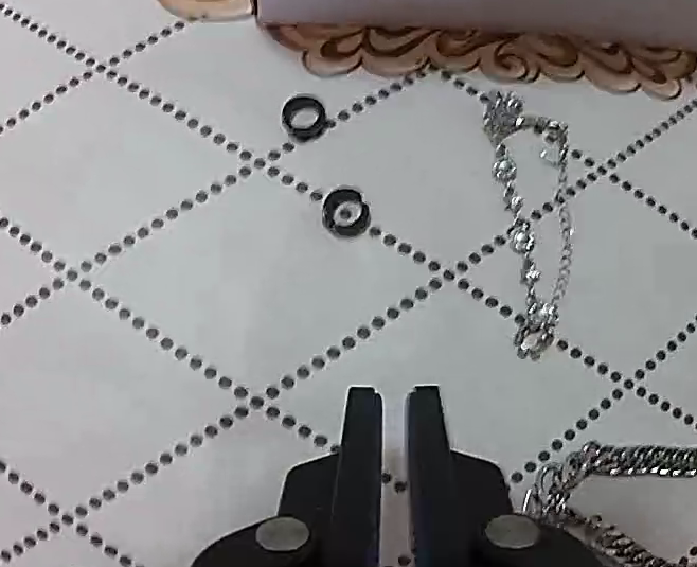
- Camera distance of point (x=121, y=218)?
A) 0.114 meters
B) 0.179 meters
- B
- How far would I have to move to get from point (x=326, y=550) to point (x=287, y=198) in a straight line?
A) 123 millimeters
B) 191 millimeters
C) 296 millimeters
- A
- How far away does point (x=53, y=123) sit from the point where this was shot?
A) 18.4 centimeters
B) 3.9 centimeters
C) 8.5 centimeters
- A
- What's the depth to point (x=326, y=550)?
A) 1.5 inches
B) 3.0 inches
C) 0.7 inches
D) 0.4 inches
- B
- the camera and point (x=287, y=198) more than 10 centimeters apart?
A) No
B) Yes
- B
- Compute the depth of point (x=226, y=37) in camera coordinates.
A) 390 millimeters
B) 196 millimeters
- B
